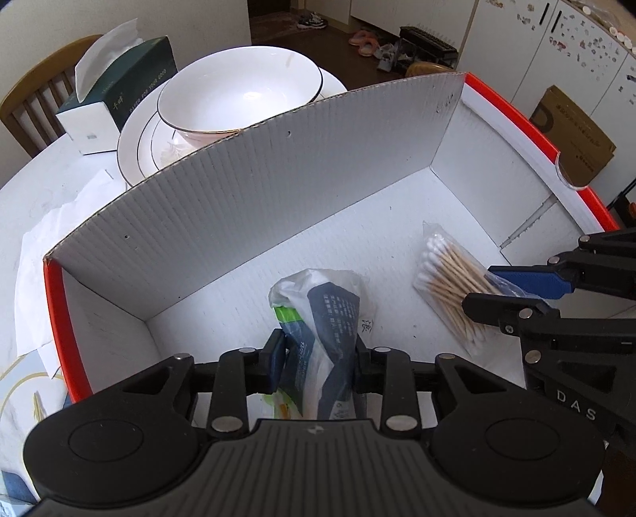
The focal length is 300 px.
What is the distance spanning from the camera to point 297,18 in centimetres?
194.2

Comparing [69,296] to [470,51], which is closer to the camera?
[69,296]

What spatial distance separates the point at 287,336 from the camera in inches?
4.82

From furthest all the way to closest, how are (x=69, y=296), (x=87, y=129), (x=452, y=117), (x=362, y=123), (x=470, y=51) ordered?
1. (x=470, y=51)
2. (x=87, y=129)
3. (x=452, y=117)
4. (x=362, y=123)
5. (x=69, y=296)

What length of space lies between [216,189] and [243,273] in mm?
81

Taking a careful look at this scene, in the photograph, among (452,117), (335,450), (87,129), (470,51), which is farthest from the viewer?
(470,51)

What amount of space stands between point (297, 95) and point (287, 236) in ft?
0.34

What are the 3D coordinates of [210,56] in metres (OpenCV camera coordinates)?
(-0.083, -0.165, 0.183)

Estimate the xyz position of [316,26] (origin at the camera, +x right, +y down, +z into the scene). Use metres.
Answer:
(0.016, -1.954, 1.855)

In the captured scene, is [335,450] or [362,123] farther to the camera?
[362,123]

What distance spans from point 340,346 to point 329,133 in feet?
0.36

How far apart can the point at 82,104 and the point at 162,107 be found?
0.15m

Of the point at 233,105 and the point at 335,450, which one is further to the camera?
the point at 233,105

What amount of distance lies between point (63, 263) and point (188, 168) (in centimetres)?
7.6

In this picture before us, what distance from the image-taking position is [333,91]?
22.9 centimetres

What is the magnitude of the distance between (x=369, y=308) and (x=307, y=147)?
0.11 metres

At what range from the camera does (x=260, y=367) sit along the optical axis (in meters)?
0.10

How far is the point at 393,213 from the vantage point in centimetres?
23.0

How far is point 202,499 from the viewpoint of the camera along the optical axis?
3.7 cm

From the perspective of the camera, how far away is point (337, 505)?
1.48 inches

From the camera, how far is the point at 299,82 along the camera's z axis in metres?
0.18

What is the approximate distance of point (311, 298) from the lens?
0.11 m

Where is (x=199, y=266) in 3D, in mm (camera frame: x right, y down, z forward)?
(-72, 1, 177)
